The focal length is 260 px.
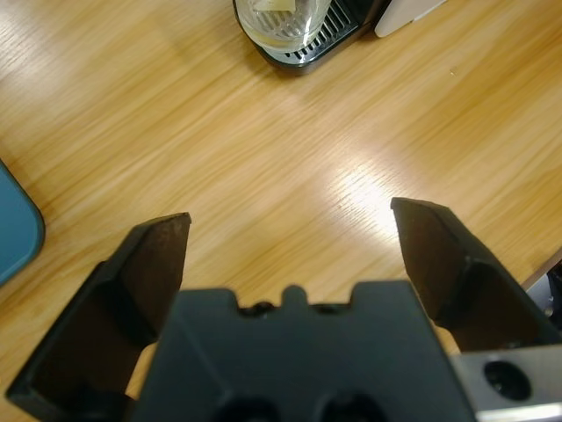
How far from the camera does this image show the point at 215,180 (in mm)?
222

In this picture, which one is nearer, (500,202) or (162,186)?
(162,186)

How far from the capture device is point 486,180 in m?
0.249

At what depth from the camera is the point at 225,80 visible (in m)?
0.218

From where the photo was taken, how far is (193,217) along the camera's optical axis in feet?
0.728

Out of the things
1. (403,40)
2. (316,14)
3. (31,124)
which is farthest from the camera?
(403,40)

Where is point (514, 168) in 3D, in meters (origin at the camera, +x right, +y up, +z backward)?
(0.221, 0.058, -0.251)

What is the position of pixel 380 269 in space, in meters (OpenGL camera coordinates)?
(0.087, -0.039, -0.243)

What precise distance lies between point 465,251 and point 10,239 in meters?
0.302

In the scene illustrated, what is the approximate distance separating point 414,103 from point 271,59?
0.437 ft

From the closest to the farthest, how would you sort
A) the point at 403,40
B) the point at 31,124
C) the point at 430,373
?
the point at 430,373, the point at 31,124, the point at 403,40

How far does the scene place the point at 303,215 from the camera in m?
0.232

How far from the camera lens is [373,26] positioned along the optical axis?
21.7 cm

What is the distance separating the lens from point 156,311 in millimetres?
88

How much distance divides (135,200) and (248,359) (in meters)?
0.213

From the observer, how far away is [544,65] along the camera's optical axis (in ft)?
0.816

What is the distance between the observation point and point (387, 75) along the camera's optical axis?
233 mm

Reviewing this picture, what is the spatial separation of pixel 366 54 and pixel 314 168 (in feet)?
0.362

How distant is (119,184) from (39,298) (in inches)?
4.58

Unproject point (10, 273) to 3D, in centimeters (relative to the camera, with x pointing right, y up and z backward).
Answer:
(-22.2, -3.7, -20.2)

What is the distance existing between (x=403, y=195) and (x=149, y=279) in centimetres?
22.3

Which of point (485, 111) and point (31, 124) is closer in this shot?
point (31, 124)
